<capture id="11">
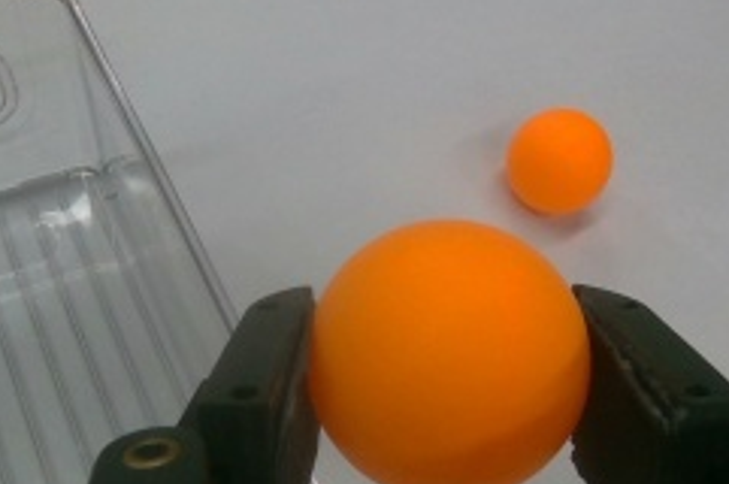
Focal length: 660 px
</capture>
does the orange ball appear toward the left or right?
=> right
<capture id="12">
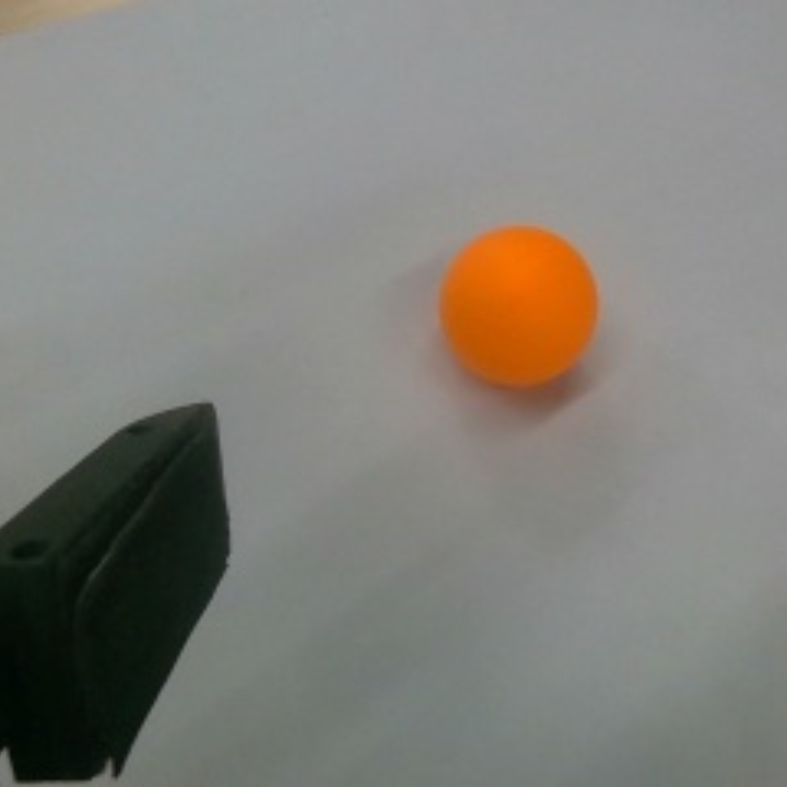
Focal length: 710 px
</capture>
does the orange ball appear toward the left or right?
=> right
